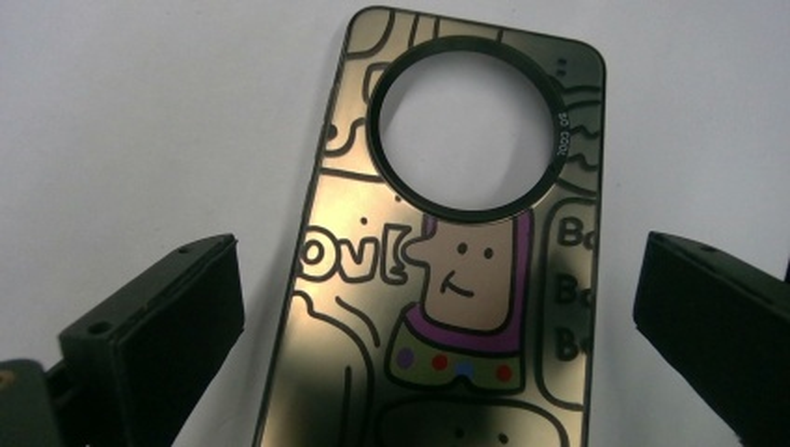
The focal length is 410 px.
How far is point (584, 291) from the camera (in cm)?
10.5
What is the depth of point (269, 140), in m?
0.121
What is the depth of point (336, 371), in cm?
9.9
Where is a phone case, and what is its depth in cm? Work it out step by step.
Pixel: (435, 345)
Endpoints: (303, 225), (597, 244)
Size in the image = sqrt((597 - 303)^2 + (244 - 225)^2) = 295 px
True size ≈ 7.8 cm
Depth = focal length * true size / size in the image = 410 * 7.8 / 295 = 10.8 cm
